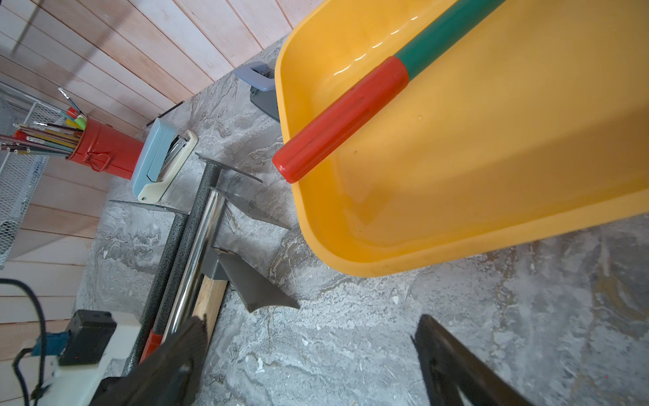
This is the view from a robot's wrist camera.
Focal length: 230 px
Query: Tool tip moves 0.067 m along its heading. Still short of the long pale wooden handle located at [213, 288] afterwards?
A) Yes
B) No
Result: A)
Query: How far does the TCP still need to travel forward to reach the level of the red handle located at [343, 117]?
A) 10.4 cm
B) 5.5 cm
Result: A)
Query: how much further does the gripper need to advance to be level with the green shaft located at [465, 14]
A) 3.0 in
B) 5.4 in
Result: B)
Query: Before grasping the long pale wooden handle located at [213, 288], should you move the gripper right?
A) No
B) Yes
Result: A)
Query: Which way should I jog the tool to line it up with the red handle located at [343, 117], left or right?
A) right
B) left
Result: A)
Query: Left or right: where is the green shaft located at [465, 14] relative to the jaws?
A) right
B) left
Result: A)
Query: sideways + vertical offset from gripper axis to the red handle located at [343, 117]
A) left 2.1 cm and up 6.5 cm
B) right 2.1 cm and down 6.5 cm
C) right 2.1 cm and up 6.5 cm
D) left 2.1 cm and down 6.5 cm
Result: C)
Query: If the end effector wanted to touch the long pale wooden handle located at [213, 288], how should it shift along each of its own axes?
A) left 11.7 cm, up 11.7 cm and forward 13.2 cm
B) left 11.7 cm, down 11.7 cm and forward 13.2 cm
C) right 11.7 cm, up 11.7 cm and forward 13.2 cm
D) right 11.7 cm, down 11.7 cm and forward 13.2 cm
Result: B)
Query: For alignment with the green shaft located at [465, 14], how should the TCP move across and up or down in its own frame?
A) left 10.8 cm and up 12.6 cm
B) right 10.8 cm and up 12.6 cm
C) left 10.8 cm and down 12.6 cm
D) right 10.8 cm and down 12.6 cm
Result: B)
